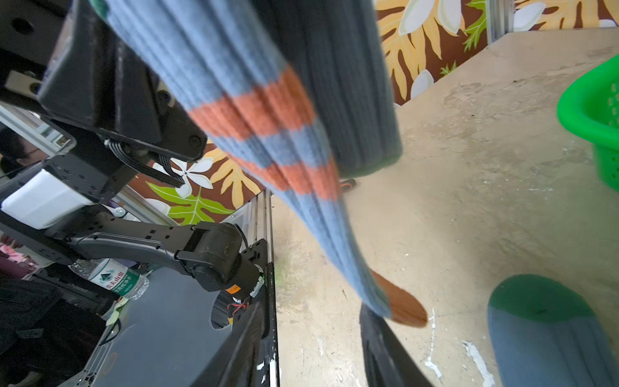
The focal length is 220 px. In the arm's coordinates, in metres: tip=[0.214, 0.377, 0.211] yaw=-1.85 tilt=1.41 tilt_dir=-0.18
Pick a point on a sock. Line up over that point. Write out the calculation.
Sock: pixel (549, 337)
Going straight down, the gripper lands: below the picture
Error right in the picture ≈ 0.125 m
Error up in the picture ≈ 0.035 m
Picture right, in the arm's axes = (cos(yaw), sin(yaw)) = (cos(-1.85), sin(-1.85)) = (-0.276, -0.961)
Picture up, in the arm's axes = (-sin(yaw), cos(yaw)) = (0.961, -0.276)
Move = error right * picture right + error up * picture up = 0.125 * (-0.276, -0.961) + 0.035 * (0.961, -0.276) = (-0.001, -0.130) m
Target = tip + move = (0.214, 0.377) + (-0.001, -0.130) = (0.213, 0.247) m
Distance to move = sqrt((-0.001)^2 + (-0.130)^2) = 0.130 m
Lined up already (within 0.02 m)? 0.130 >= 0.02, so no
